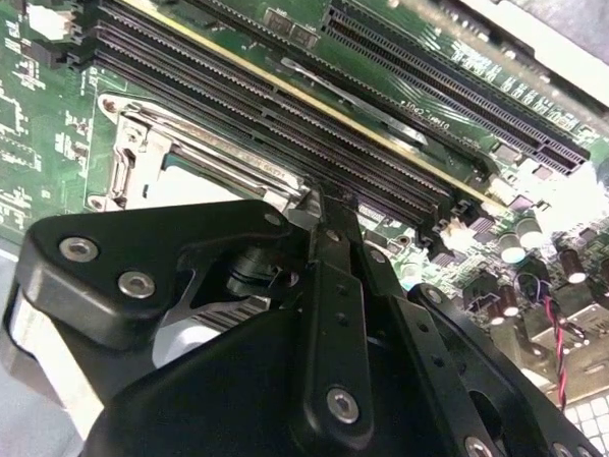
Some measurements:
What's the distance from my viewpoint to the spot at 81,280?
6.5 cm
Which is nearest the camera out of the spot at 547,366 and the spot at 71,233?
The spot at 71,233
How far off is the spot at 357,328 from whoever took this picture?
8.1 cm
